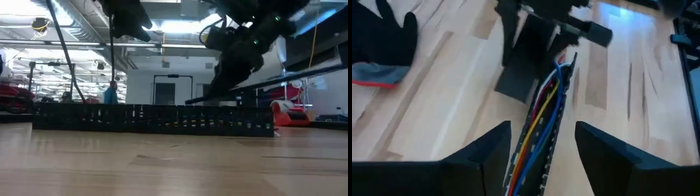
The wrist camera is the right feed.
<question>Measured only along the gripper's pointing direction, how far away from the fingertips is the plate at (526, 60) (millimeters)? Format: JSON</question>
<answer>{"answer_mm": 164}</answer>
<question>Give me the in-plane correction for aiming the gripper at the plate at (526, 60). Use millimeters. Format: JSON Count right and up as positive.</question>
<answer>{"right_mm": -13, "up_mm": 21}</answer>
